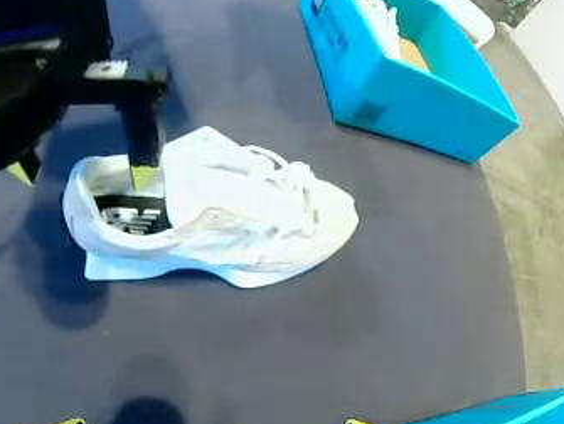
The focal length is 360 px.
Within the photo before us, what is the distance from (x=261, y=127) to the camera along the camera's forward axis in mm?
461

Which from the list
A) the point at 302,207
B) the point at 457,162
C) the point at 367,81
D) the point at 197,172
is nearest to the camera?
the point at 197,172

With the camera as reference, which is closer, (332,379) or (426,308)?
(332,379)

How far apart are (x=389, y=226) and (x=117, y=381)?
373 mm

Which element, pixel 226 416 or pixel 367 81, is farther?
pixel 367 81

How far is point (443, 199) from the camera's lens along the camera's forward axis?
0.529m

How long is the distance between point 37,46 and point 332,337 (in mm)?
356

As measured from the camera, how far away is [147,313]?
30.6 cm

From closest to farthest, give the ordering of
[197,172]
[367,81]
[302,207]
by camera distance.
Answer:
[197,172] < [302,207] < [367,81]

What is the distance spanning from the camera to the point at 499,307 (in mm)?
483

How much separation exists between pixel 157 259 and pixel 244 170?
106 mm

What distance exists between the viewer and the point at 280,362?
32.8 cm

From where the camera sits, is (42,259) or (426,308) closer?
(42,259)

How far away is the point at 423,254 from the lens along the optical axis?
0.459 meters

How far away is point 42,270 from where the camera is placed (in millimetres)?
289

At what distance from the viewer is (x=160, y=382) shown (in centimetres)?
28.0

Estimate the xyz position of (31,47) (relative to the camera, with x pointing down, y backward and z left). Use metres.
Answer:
(-0.070, -0.101, 0.088)

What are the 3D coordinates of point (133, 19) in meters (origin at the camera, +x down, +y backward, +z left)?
(-0.346, -0.507, 0.225)

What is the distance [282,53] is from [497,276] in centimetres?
50.2

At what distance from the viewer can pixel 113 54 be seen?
1.486ft

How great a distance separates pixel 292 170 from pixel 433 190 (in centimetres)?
31.4

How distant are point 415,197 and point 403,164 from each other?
0.190ft

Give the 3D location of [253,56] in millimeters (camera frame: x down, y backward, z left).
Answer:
(-253, -532, 35)
